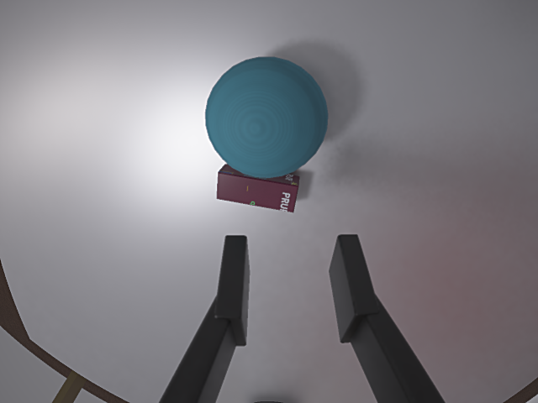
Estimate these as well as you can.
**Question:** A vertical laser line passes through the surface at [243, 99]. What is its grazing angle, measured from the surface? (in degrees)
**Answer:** 67

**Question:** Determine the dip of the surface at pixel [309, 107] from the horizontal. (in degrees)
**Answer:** 49

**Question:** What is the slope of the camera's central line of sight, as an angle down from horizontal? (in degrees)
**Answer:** 63

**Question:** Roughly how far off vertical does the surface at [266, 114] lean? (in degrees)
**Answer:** 79

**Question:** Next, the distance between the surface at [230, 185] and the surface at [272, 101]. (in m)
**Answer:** 0.080

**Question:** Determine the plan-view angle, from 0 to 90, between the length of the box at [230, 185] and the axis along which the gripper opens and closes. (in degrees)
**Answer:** 8

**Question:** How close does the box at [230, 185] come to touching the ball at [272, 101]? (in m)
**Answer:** 0.012

